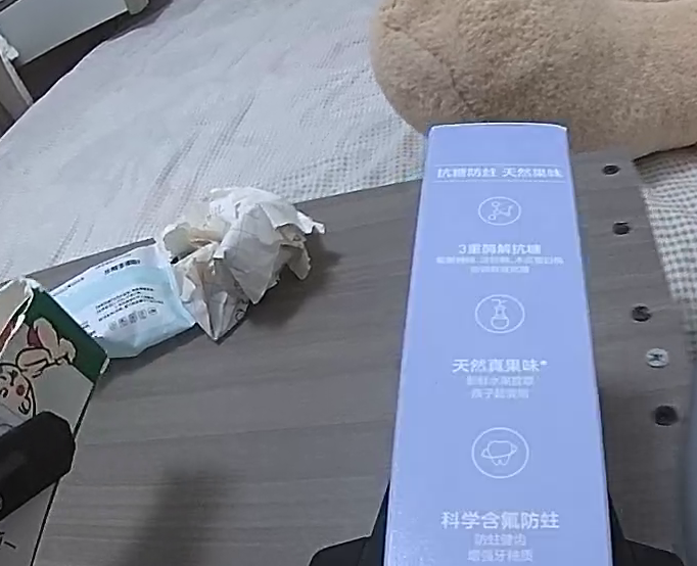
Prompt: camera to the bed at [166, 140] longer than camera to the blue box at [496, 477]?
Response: yes

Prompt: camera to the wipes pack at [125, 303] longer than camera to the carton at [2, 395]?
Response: yes

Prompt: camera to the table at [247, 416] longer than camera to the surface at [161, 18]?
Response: no

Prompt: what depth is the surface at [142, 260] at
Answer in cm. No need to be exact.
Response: 31

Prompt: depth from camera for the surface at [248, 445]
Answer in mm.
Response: 231

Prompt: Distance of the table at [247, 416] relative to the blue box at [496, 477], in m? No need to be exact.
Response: 0.17

